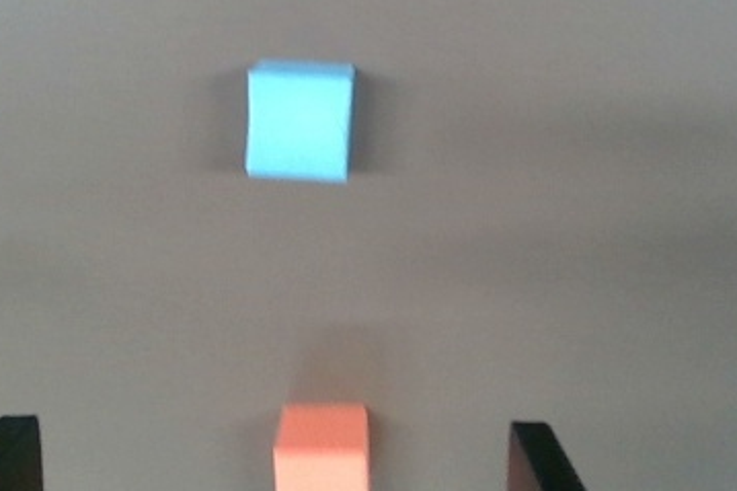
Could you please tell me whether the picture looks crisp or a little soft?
The picture looks a little soft and grainy, without crisp detail.
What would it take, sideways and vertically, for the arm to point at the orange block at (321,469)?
0.2 inches to the right, 7.6 inches down
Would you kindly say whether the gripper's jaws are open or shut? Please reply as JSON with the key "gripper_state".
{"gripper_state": "open"}
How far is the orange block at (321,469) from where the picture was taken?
20.7 inches
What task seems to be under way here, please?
Probably picking up or arranging blocks.
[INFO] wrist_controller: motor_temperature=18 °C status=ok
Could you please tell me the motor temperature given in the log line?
The logged motor temperature is 18 °C.
